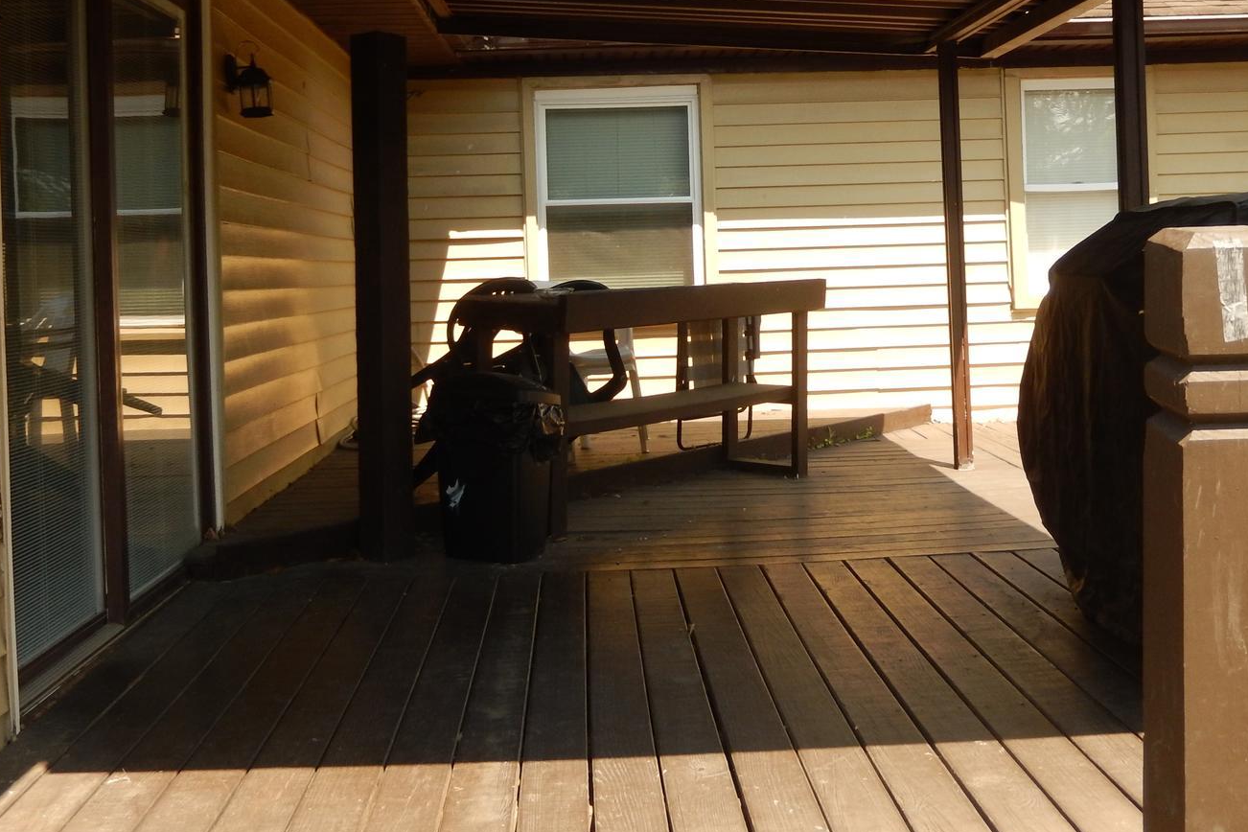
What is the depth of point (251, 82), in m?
5.456
